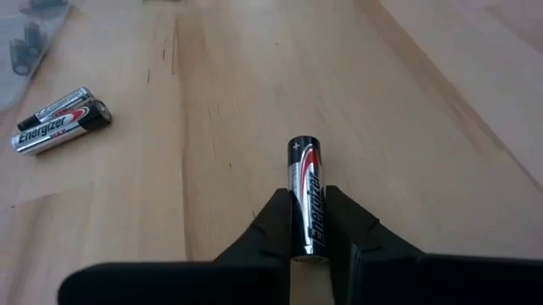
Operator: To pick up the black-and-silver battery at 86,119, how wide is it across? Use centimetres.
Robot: 1.3 cm
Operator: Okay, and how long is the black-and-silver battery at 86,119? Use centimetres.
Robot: 5.3 cm
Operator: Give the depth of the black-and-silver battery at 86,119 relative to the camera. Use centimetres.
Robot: 15.1 cm
